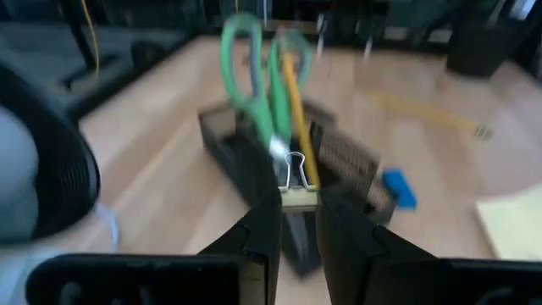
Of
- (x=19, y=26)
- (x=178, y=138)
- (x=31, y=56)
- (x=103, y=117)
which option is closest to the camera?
(x=178, y=138)

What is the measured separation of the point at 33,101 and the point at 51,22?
15.807 ft

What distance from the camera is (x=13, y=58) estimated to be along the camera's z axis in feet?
9.583

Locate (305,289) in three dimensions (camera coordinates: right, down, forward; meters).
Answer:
(0.025, 0.105, 0.213)

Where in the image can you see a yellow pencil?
[295, 107]

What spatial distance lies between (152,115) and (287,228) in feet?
0.985

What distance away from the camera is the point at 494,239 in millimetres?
238

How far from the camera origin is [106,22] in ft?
11.233

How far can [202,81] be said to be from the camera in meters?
0.502

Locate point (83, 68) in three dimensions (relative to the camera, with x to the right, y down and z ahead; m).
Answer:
(-1.914, -0.874, 2.730)

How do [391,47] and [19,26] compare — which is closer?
[391,47]

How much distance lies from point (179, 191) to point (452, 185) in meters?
0.297

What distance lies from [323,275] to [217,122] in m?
0.208

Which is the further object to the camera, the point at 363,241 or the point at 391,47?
the point at 391,47

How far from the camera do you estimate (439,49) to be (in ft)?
1.971

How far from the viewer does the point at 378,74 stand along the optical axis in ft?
1.736

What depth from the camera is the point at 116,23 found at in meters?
3.419

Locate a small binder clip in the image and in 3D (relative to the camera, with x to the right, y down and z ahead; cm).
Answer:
(297, 188), at (1.0, 1.3, 11.0)

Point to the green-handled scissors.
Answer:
(246, 78)

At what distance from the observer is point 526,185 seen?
0.300 metres
